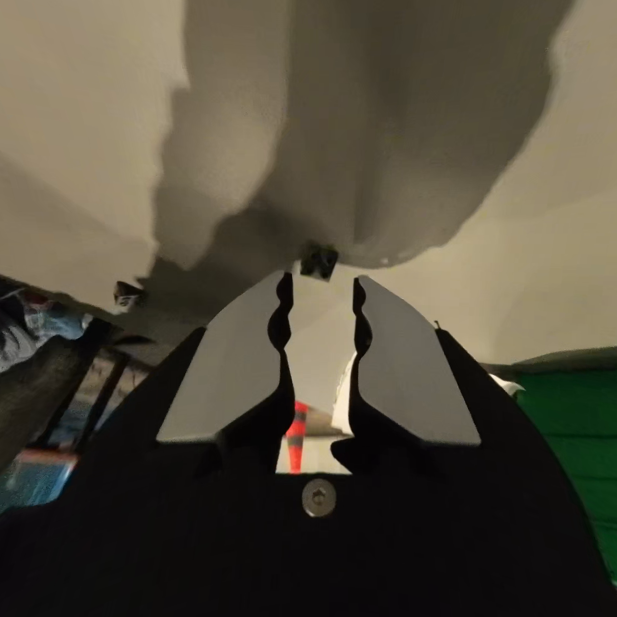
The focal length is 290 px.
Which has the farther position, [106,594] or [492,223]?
[492,223]

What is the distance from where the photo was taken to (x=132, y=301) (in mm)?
203

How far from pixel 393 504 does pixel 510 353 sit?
21.8 centimetres

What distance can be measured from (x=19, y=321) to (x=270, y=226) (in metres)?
0.308

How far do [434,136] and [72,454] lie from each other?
2365mm

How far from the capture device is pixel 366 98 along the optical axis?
8.5 centimetres

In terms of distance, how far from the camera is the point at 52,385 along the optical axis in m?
0.466

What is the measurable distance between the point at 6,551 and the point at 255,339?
1.098 feet

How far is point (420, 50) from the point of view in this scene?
0.242ft

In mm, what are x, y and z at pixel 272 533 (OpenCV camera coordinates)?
(-5, 35, 47)

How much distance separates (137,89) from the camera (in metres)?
0.093

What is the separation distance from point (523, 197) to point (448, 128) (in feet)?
0.145

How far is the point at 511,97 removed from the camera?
80 millimetres

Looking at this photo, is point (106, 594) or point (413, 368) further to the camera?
point (413, 368)

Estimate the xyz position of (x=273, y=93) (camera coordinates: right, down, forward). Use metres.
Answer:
(-0.011, -0.067, 0.088)

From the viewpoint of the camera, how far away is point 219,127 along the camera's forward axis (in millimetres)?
100

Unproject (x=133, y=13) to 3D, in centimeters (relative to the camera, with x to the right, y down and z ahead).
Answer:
(-4.6, -7.9, 7.6)

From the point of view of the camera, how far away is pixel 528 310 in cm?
16.8

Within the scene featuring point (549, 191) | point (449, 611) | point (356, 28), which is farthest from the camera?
point (549, 191)

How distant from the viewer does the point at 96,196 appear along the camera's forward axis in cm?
13.4

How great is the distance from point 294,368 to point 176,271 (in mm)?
162

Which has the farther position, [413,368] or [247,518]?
[413,368]

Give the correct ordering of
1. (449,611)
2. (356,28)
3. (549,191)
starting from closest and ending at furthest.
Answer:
(449,611)
(356,28)
(549,191)
